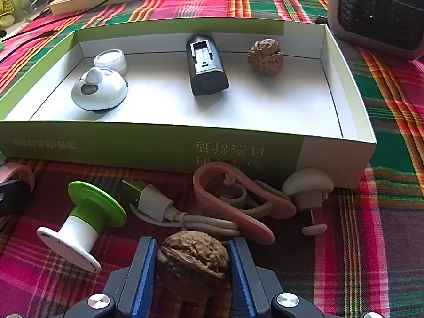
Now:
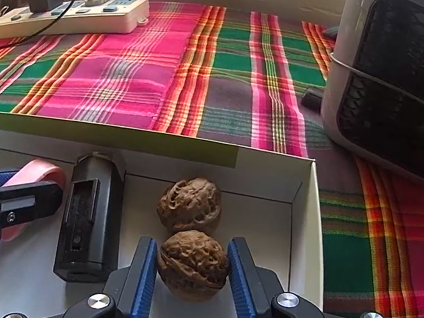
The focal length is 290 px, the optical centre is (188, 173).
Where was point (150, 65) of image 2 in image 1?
[206, 10]
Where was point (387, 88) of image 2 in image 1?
out of view
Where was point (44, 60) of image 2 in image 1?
[119, 15]
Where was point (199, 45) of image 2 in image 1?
[236, 0]
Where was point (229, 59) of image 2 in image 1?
[260, 5]
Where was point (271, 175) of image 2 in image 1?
[304, 38]
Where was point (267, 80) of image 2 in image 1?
[289, 14]
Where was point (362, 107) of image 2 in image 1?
[350, 8]
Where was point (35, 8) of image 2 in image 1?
out of view
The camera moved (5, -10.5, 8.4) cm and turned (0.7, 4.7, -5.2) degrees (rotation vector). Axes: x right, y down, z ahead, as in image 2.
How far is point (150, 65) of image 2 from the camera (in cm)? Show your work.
Same point in image 1: (206, 10)
Lens distortion: too large to triangulate
Depth by eye ≈ 25.2 cm
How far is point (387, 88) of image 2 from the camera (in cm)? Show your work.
Same point in image 1: out of view, so can't triangulate
Depth by eye ≈ 13.3 cm
